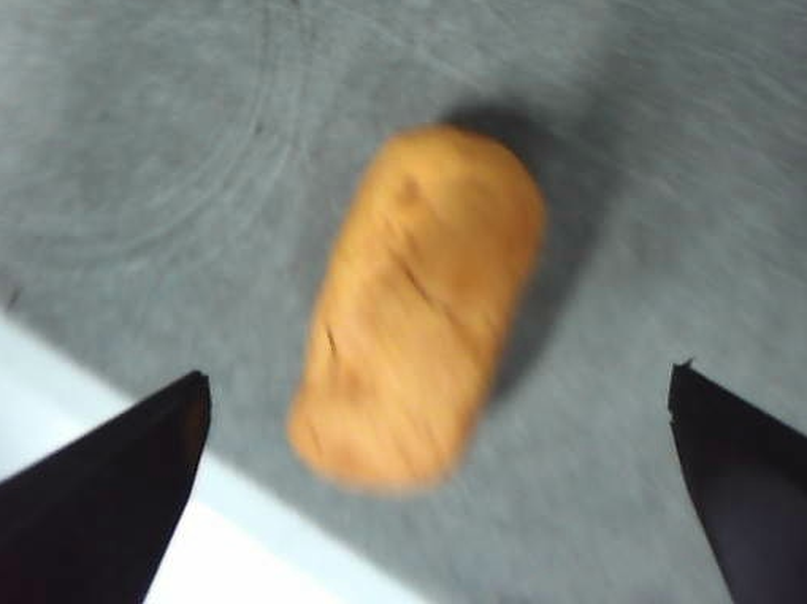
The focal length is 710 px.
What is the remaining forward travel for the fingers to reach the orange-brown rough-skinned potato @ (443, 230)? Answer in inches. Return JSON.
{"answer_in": 2}
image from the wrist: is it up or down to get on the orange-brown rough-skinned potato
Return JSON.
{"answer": "up"}
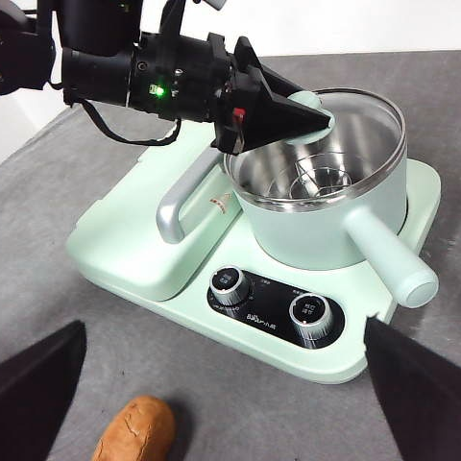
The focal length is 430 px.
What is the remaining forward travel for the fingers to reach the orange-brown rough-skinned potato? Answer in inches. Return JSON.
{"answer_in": 7}
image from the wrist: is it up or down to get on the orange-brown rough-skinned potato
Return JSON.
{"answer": "down"}
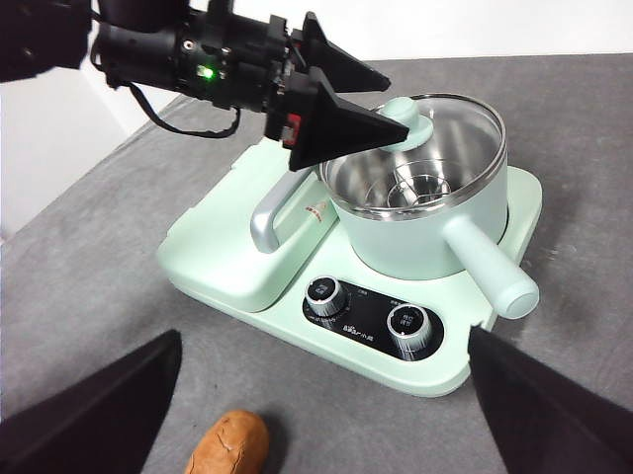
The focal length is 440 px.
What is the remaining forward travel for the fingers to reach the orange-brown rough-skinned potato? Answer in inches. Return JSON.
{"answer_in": 7}
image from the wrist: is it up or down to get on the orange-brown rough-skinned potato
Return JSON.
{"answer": "down"}
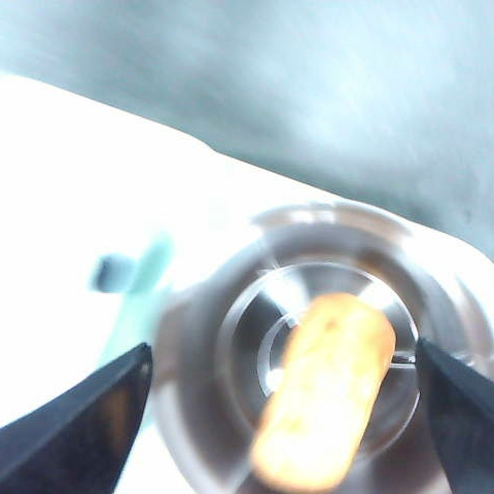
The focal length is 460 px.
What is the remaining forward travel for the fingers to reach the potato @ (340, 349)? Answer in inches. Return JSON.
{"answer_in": 2}
